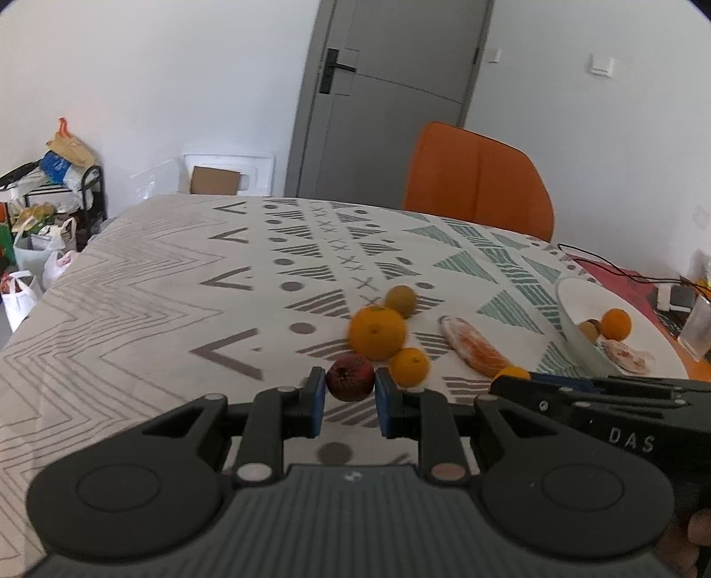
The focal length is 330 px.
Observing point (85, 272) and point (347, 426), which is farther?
point (85, 272)

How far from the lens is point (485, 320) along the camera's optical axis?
28.3 centimetres

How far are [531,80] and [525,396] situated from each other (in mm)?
1517

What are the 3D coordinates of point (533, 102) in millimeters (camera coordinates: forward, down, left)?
(1067, -823, -768)

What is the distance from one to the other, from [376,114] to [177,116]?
976 mm

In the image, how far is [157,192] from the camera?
1.24 metres

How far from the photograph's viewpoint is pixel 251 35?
110.7 cm

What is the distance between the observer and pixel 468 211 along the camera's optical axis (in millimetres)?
791

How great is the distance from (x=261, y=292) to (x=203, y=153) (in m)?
1.48

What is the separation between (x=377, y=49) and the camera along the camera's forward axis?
126.3 centimetres

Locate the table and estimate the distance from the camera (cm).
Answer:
(133, 303), 20.8 cm

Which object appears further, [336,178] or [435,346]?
[336,178]

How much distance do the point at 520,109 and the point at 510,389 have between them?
4.877 feet

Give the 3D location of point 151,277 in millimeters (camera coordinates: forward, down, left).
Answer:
(238, -17, 168)

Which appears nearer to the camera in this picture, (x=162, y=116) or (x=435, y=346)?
(x=435, y=346)

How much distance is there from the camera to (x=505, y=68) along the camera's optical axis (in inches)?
46.80

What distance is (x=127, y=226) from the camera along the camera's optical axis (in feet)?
0.99

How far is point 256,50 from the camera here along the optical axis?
1.16m
